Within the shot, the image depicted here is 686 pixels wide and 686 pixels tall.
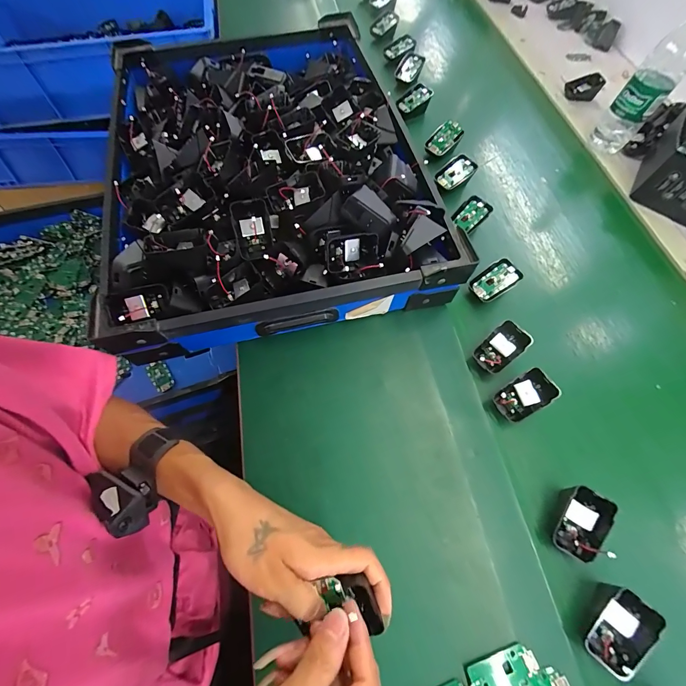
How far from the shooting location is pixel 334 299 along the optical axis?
0.405 meters

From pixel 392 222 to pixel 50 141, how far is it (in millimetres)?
1012

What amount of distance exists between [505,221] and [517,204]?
0.169ft

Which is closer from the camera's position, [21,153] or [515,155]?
[515,155]

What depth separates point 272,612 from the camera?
0.270m

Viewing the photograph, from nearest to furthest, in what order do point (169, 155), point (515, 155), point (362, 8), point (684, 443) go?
point (169, 155)
point (684, 443)
point (515, 155)
point (362, 8)

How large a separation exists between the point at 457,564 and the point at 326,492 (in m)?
0.155

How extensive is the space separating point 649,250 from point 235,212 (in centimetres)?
65.7

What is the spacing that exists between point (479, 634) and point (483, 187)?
63.1cm

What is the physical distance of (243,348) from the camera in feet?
1.457

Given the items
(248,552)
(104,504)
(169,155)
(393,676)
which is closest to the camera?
(248,552)

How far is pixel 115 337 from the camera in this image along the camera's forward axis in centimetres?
36.1

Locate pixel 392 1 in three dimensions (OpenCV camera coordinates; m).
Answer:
(0.131, -0.909, 0.886)

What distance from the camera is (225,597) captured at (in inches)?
17.64

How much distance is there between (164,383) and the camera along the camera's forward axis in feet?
1.862

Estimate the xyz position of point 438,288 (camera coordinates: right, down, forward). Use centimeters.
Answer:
(12.1, -7.0, 43.5)

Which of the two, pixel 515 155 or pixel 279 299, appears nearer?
pixel 279 299

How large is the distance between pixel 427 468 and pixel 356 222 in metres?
0.312

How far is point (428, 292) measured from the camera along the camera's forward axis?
1.454 feet

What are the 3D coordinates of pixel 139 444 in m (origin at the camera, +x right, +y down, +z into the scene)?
(-0.192, 0.095, 0.319)

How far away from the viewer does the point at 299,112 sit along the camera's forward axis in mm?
512

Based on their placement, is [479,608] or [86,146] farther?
[86,146]

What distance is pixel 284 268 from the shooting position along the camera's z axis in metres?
0.421
